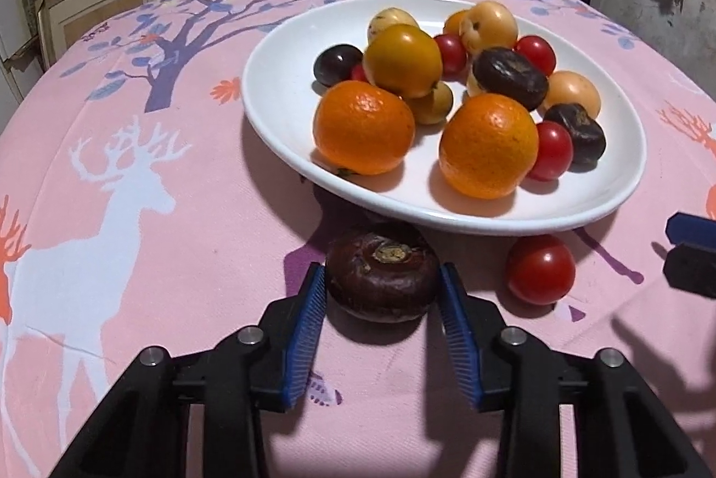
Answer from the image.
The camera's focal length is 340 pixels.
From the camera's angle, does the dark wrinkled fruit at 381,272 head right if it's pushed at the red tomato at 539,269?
yes

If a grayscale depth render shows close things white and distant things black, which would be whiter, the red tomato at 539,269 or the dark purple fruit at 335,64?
the red tomato

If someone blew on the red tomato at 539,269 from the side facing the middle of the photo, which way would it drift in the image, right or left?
right

